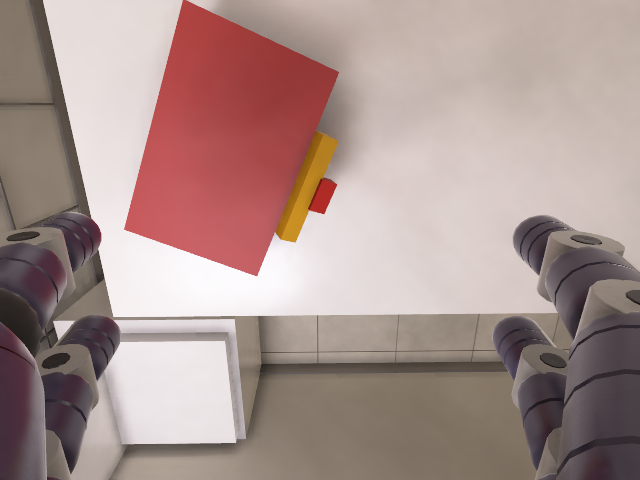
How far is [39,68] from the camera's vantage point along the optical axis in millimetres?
1014

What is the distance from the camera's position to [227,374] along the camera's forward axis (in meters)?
1.003

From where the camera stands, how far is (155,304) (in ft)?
1.489

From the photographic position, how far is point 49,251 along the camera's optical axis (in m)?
0.142

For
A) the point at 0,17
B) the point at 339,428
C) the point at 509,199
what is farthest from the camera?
the point at 339,428

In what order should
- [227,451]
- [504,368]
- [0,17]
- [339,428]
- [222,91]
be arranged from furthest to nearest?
[504,368], [339,428], [227,451], [0,17], [222,91]

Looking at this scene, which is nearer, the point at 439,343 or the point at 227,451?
the point at 227,451

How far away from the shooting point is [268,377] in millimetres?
1390

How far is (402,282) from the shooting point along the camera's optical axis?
0.447 meters

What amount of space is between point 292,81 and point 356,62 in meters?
0.093

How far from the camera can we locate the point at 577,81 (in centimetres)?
37.2

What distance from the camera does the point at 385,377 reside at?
138.7 cm

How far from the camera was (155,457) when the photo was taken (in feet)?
3.531

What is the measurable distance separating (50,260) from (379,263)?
0.345 metres

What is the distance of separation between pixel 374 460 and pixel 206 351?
0.571 m

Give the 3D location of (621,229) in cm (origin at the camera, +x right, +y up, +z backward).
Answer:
(34.5, 1.2, -42.6)

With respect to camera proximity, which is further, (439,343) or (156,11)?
(439,343)

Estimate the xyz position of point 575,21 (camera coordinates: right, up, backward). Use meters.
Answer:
(0.243, 0.208, -0.354)

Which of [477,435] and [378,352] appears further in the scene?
[378,352]

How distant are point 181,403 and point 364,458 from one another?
0.541 metres

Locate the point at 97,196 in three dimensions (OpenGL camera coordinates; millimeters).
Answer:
(-243, 48, -408)

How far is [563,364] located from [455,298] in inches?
11.50

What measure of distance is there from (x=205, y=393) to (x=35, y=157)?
0.782 m
